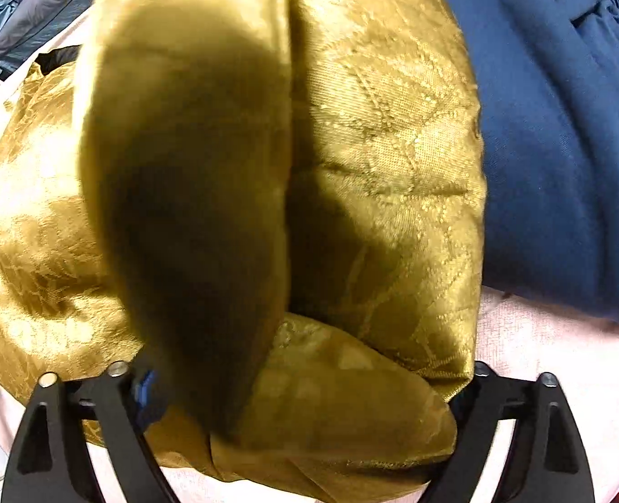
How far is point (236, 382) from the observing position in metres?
0.075

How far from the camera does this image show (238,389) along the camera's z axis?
0.074 meters

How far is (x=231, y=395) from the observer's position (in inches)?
2.87

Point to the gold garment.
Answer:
(389,145)

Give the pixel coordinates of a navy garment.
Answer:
(571,122)

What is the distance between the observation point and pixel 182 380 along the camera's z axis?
0.240 ft

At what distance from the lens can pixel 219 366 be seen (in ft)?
0.248
